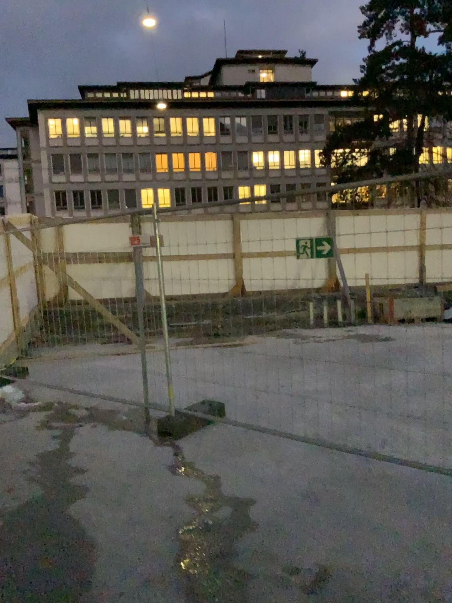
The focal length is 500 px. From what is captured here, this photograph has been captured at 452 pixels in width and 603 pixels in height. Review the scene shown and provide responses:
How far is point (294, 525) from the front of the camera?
2.78 metres

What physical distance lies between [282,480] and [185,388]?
146 centimetres

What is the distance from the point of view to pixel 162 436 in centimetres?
419

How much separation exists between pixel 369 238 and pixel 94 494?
2421 millimetres

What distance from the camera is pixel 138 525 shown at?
285 centimetres

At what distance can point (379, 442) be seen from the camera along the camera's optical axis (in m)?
3.68

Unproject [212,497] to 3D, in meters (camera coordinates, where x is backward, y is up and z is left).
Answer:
(-3.15, -1.28, 0.08)

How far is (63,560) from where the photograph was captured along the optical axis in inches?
100

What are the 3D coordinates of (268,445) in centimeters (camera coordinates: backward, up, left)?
(-392, -118, -34)

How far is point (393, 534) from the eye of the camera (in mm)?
2660

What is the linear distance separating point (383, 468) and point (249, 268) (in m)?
1.72

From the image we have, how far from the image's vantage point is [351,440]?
381 cm

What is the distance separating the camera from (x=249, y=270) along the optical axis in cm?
385

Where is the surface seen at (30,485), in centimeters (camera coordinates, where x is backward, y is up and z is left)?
(-341, -130, 133)

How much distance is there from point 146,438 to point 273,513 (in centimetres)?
158

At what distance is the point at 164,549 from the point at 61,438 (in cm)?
196

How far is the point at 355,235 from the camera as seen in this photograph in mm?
3238
